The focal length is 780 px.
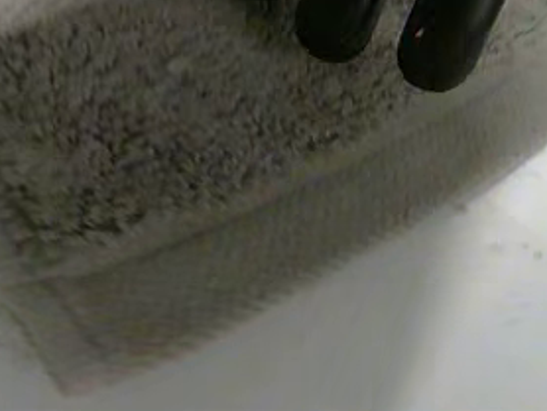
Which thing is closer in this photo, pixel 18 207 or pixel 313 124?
pixel 18 207

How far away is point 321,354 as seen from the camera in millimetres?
122

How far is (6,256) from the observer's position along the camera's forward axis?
11.2 centimetres

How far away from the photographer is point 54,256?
11.3 cm

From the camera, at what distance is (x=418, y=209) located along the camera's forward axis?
14.8cm

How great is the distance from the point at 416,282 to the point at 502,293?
17 mm

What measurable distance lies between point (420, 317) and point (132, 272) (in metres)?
0.048

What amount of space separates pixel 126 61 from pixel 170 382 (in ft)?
0.202

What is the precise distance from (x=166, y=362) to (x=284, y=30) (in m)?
0.083

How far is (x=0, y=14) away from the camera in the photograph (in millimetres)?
136

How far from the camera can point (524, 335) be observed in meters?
0.139

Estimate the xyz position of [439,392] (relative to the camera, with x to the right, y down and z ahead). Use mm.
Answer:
(25, 28, 126)

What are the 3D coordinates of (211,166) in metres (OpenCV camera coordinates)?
(-0.011, -0.007, 0.136)

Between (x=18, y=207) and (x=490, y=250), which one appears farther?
(x=490, y=250)

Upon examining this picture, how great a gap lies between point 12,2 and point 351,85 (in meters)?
0.071

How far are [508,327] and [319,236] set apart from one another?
3.5cm

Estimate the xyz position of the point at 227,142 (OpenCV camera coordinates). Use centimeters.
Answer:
(-0.9, -1.2, 14.0)

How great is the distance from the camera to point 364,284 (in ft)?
0.437

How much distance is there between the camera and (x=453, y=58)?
134mm

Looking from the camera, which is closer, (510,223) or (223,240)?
(223,240)

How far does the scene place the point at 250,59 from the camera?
0.157 metres
